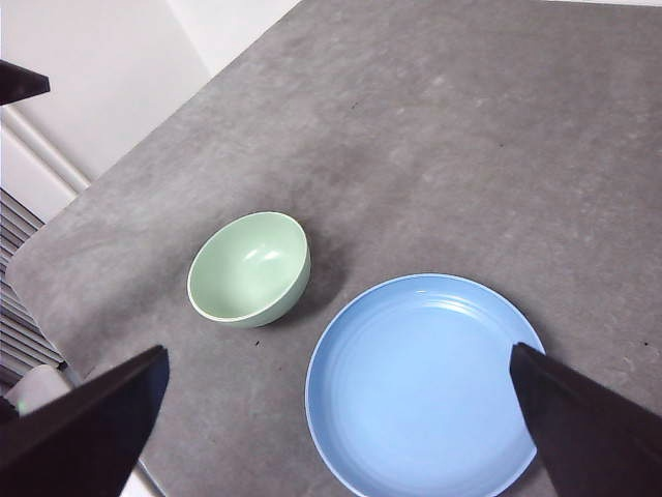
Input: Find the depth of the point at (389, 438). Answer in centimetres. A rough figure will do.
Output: 38 centimeters.
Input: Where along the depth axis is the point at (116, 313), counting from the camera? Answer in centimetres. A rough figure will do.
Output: I'd say 57 centimeters.
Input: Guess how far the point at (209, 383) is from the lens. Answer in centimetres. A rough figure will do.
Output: It's 47 centimeters away.
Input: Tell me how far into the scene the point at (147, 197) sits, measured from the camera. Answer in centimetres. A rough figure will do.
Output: That's 70 centimeters.
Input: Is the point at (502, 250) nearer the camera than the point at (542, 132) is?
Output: Yes.
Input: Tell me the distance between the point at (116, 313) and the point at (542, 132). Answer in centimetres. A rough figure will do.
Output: Around 54 centimeters.
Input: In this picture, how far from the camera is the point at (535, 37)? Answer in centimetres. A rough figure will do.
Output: The depth is 62 centimeters.
